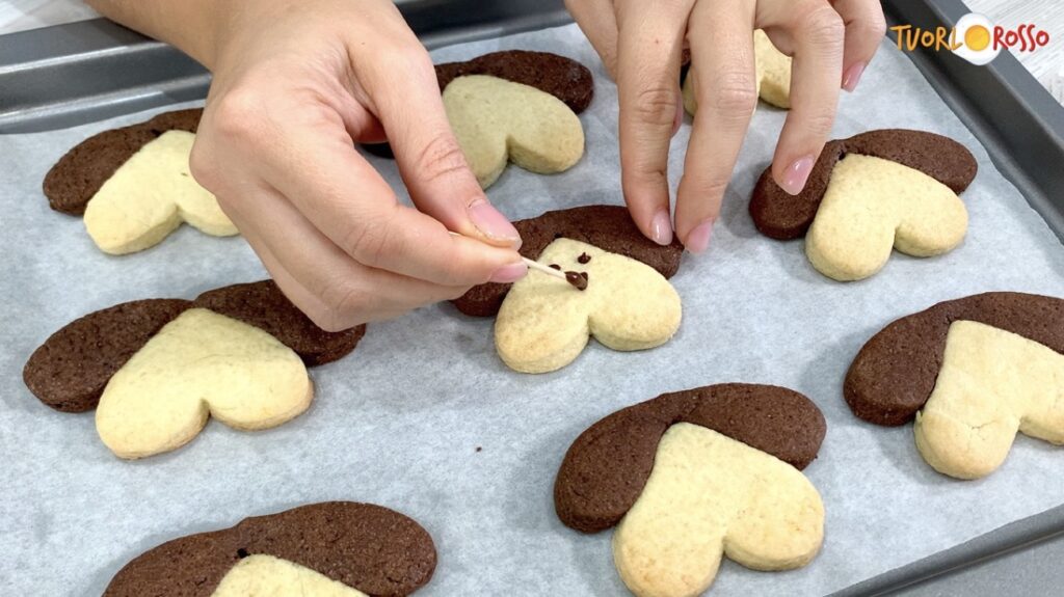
measured depth of point 331,30:
30.5 cm
the chocolate cookie half seen at 137,322 camera depth:
34.4 cm
the heart-shaped cookie seen at 183,367 distance to camera:
33.5 cm
distance camera to point 605,21:
35.5 cm
depth of point 186,200:
36.6 cm
depth to point 826,475:
32.6 cm
the chocolate cookie half seen at 137,322 to the heart-shaped cookie seen at 183,367 straight line:
1.9 cm
